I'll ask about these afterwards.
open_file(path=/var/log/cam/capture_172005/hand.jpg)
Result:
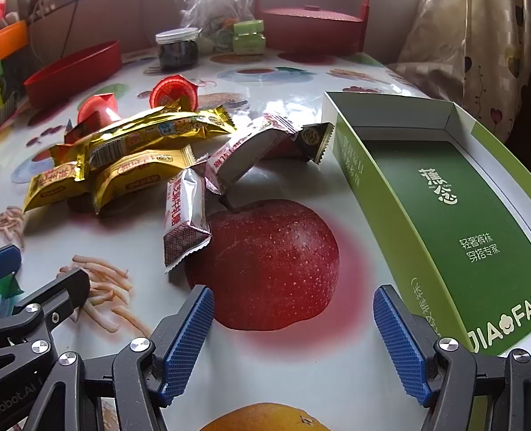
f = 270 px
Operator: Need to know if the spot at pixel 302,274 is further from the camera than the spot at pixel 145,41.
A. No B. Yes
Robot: A
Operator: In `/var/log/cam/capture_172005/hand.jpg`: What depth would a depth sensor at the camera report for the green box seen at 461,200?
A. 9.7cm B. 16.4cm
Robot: B
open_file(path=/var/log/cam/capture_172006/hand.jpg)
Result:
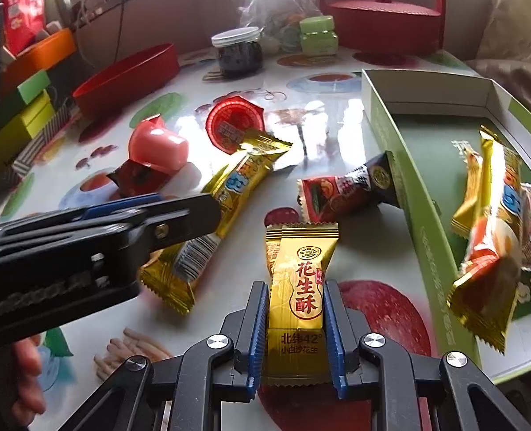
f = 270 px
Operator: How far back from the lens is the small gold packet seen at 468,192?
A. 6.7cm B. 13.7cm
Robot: B
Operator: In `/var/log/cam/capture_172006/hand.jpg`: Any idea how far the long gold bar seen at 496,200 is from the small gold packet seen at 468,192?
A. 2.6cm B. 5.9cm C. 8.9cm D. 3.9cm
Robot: B
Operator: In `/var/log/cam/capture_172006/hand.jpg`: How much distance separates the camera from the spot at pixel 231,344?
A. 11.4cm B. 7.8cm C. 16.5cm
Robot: B
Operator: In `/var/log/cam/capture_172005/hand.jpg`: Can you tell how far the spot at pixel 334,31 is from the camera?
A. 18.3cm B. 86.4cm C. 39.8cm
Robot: C
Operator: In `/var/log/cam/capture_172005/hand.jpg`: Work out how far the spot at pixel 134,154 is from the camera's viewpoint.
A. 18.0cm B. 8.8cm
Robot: A
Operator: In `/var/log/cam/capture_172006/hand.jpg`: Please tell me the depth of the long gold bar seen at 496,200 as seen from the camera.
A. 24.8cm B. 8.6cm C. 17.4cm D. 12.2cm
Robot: B
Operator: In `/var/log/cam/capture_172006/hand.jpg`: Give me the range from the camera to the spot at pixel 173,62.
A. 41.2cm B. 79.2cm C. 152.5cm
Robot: A
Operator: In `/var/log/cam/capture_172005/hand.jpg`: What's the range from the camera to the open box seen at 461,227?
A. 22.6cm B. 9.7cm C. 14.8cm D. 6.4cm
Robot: C
